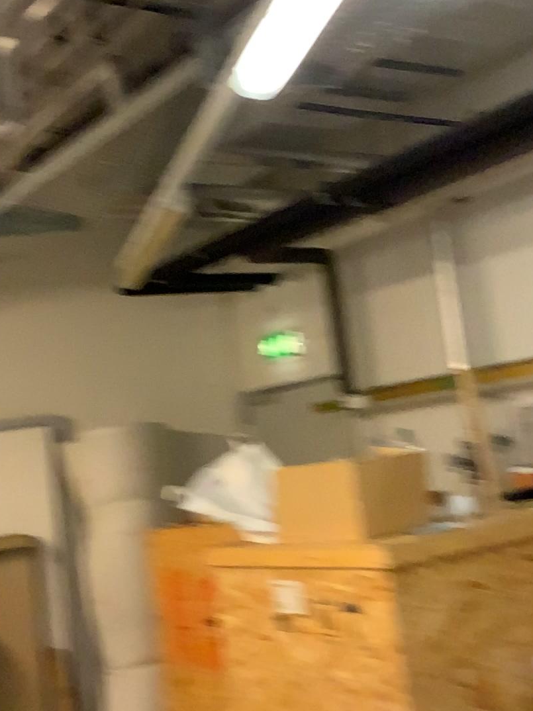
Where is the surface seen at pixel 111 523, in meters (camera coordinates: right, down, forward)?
(-0.73, 0.79, 4.99)

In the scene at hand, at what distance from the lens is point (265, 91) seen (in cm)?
321

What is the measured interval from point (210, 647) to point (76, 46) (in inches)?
91.3

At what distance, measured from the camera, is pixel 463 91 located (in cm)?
393

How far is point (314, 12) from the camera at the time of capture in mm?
2996

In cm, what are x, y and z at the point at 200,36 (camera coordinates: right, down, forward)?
(-28, -138, 453)

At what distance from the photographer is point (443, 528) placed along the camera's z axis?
11.1 ft

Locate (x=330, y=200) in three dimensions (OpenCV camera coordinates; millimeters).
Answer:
(295, -724, 4930)

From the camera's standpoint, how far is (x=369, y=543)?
345 cm

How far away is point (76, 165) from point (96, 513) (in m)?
1.77

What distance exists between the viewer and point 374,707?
132 inches

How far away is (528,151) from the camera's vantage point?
13.8 feet

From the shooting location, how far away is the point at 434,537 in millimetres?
3367

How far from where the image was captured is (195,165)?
12.9 ft
